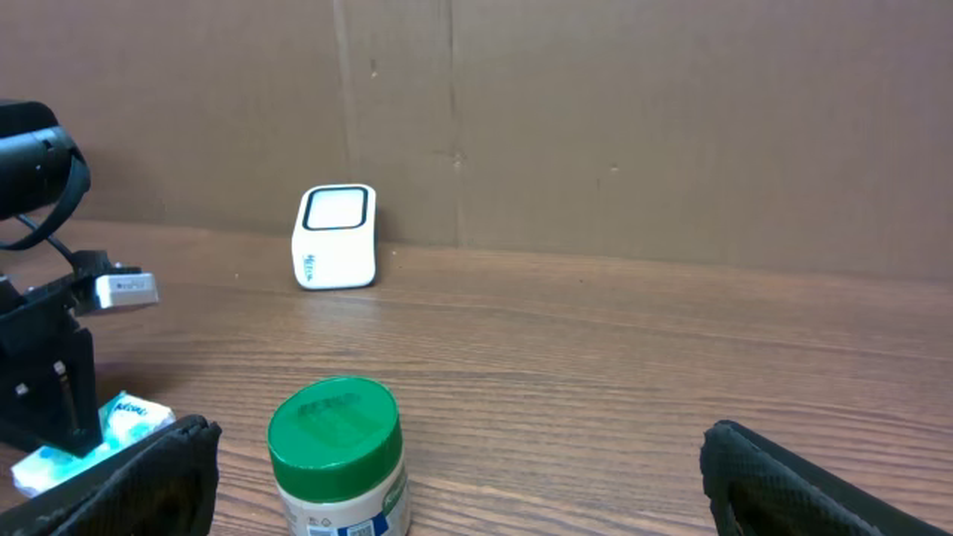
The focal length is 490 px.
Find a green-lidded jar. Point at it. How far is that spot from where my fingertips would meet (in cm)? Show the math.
Where the fingertips would meet: at (471, 443), depth ≈ 9.5 cm
Green-lidded jar: at (335, 439), depth ≈ 23.3 cm
Ahead = object depth - fingertip depth = 23.3 - 9.5 = 13.8 cm
Right of the fingertips ≈ -6.6 cm
Down from the fingertips ≈ 4.9 cm
Distance = √(ahead² + right² + down²) = √(13.8² + (-6.6)² + 4.9²) = 16.1 cm
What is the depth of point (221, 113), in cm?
66.7
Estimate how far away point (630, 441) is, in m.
0.34
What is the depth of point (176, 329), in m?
0.48
